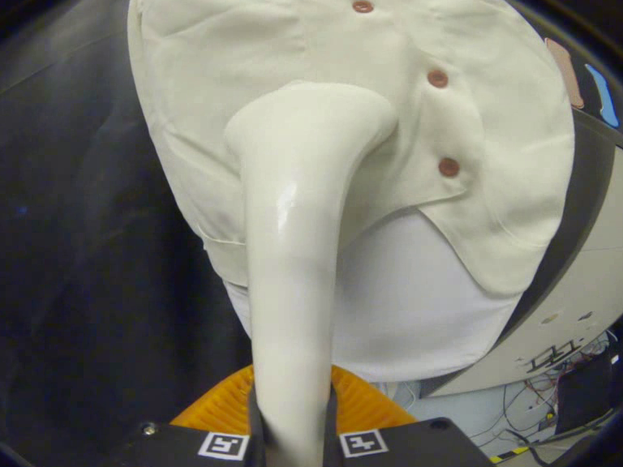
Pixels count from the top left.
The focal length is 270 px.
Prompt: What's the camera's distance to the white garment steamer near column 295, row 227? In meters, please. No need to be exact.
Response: 0.10

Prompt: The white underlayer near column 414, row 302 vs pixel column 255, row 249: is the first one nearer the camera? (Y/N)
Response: N.

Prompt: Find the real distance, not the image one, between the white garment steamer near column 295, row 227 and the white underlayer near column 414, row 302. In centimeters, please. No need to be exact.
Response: 18

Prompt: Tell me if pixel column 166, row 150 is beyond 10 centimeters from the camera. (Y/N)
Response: Y.

